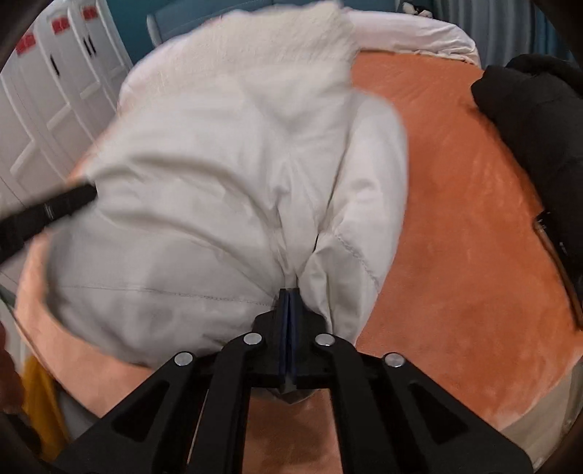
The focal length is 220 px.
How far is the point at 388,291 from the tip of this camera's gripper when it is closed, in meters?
0.07

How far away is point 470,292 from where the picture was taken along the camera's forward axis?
0.428 feet

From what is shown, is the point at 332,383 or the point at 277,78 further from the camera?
the point at 277,78

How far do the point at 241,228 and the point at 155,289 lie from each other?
5.2 cm

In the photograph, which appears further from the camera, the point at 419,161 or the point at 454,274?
the point at 419,161

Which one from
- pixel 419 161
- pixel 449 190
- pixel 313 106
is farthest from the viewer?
pixel 419 161

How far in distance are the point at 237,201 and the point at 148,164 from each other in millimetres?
55

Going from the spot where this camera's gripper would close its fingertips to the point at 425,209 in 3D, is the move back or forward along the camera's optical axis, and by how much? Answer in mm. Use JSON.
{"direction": "forward", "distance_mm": 49}

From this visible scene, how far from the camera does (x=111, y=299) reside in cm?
8.1

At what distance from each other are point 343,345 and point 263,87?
0.14m

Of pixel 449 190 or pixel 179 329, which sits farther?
pixel 449 190

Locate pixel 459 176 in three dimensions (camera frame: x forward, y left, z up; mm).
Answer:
(191, -189, 68)

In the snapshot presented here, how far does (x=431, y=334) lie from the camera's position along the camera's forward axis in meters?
0.12

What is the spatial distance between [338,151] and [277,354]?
0.339 ft

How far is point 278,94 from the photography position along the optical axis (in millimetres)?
110

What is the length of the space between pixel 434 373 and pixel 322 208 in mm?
135

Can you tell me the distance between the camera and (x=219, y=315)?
0.321ft

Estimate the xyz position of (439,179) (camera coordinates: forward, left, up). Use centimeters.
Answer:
(19.4, -15.7, 6.1)

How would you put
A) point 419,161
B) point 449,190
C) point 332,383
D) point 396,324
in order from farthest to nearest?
point 419,161
point 449,190
point 396,324
point 332,383

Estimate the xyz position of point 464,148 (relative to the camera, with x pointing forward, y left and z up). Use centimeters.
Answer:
(21.7, -23.5, 12.0)

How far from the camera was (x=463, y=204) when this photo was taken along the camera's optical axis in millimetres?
172

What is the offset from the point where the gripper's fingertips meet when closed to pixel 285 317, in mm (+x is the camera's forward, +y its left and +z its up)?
(-34, 3, 2)

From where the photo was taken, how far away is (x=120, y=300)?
0.269ft

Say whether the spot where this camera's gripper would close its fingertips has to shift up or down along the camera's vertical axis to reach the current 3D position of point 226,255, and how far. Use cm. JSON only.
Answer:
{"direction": "up", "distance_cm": 2.8}

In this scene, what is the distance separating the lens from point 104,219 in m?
0.09

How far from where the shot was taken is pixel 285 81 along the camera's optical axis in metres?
0.11

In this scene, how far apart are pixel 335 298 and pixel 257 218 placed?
5.5 centimetres
